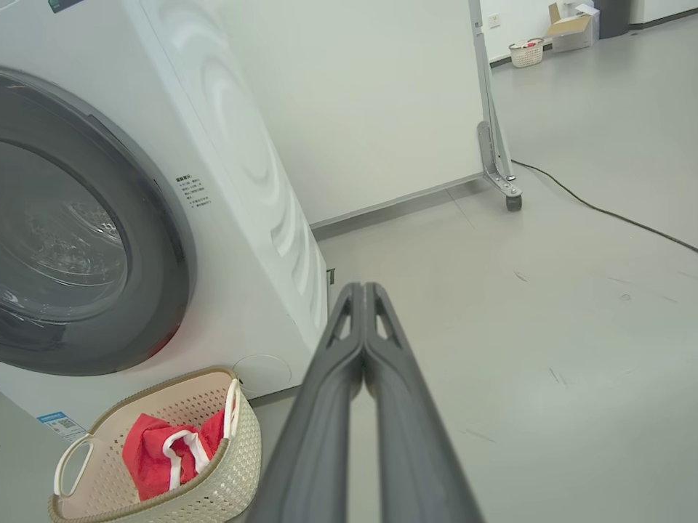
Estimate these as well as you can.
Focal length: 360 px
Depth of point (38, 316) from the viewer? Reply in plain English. Point (38, 316) has a depth from the camera of 0.566 metres.
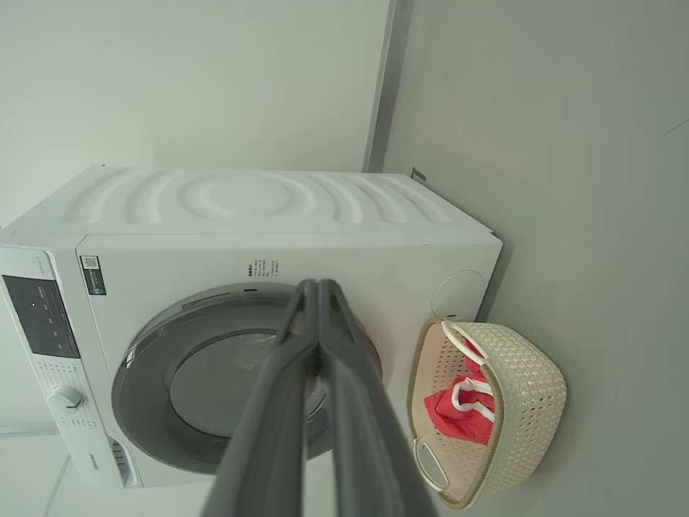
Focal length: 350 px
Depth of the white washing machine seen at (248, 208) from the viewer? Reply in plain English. The white washing machine seen at (248, 208) has a depth from the camera of 0.673 metres.
